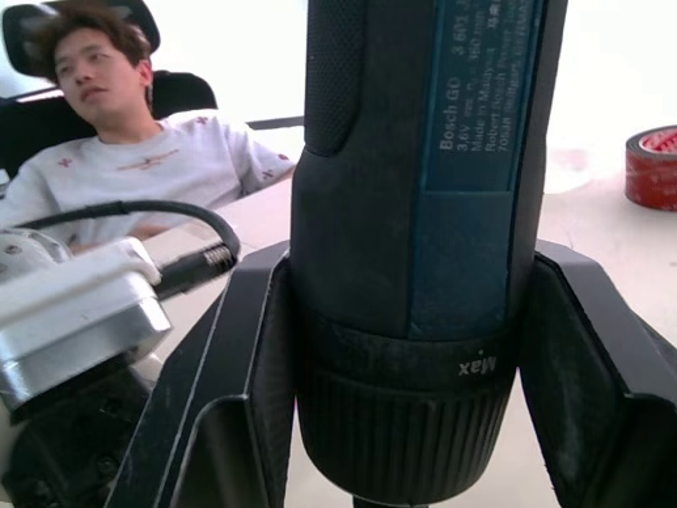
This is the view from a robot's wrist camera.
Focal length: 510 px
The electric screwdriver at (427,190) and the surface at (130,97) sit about 1.065 m from each other.
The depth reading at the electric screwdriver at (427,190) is 0.064 m.
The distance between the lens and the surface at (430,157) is 0.063 m.
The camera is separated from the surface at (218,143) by 1.050 m.
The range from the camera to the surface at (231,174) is 1.050 m.
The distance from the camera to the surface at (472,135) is 0.062 m.
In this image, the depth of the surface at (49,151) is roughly 1.005 m.
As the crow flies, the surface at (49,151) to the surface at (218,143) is 0.327 m.
